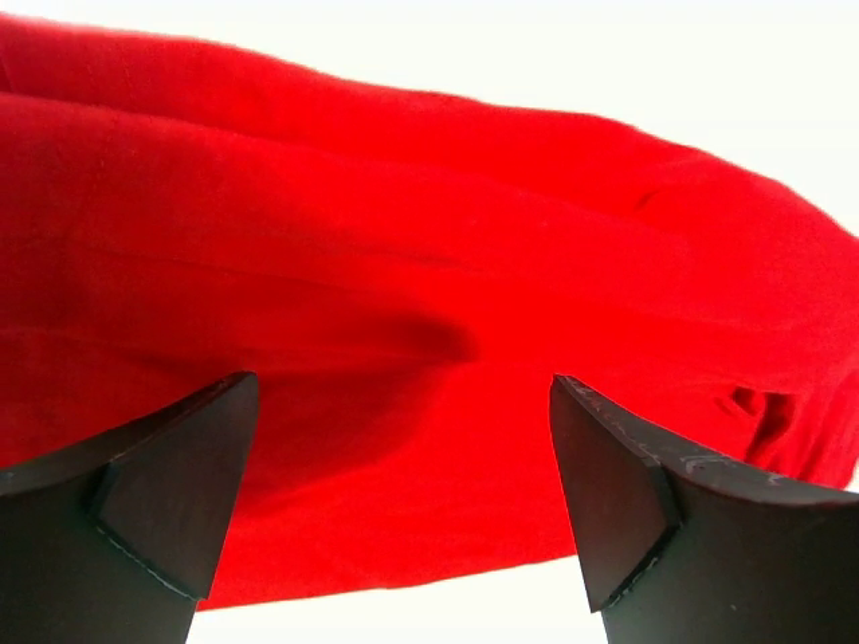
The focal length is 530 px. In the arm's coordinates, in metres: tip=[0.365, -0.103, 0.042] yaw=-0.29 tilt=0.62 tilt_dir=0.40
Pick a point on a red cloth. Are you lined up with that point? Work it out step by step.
Red cloth: pixel (404, 295)
Going straight down, the gripper lands at: (372, 353)
Error right in the image ≈ 0.010 m
Error up in the image ≈ 0.020 m
Image right, in the arm's axes = (cos(yaw), sin(yaw)) = (cos(-0.29), sin(-0.29)) = (0.958, -0.286)
Image up, in the arm's axes = (-sin(yaw), cos(yaw)) = (0.286, 0.958)
Move = error right * image right + error up * image up = 0.010 * (0.958, -0.286) + 0.020 * (0.286, 0.958) = (0.015, 0.016) m
Target = tip + move = (0.365, -0.103) + (0.015, 0.016) = (0.380, -0.087) m
Distance to move = sqrt(0.015^2 + 0.016^2) = 0.022 m
Lined up (within 0.02 m)? 0.022 >= 0.02, so no
